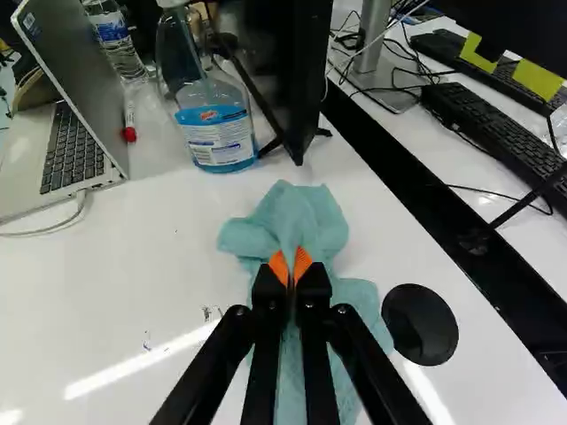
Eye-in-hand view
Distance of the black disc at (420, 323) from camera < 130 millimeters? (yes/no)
no
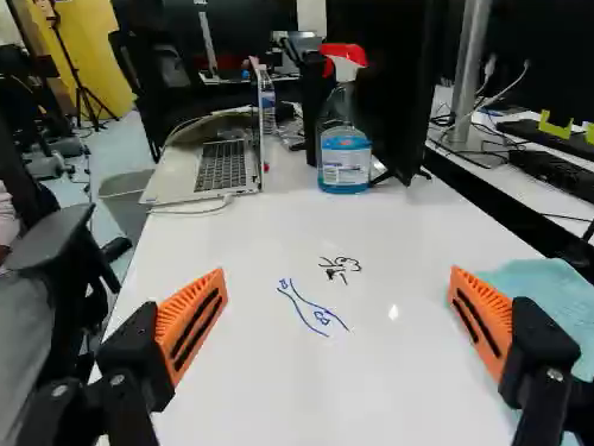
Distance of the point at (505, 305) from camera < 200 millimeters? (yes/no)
yes
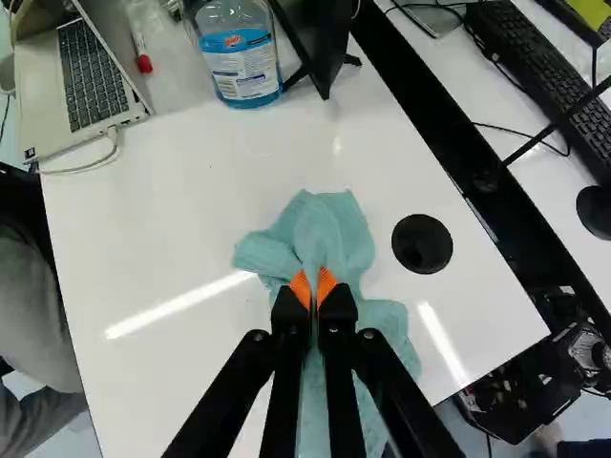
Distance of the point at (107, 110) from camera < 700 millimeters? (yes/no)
yes
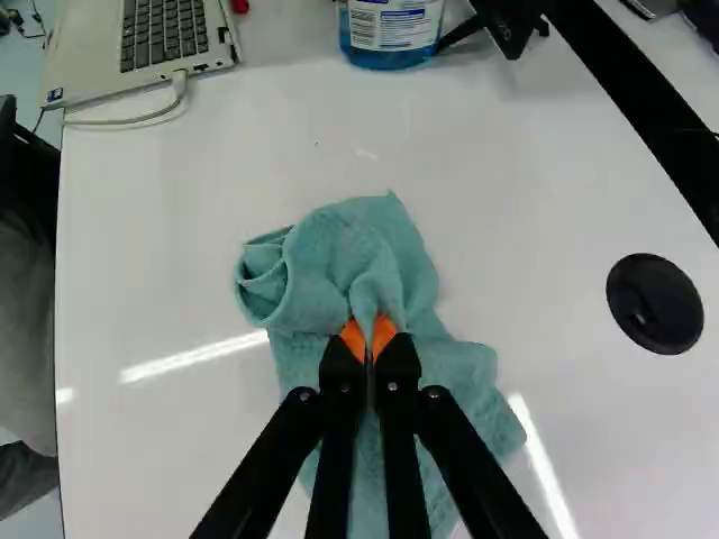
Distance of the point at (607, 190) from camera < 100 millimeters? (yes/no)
no
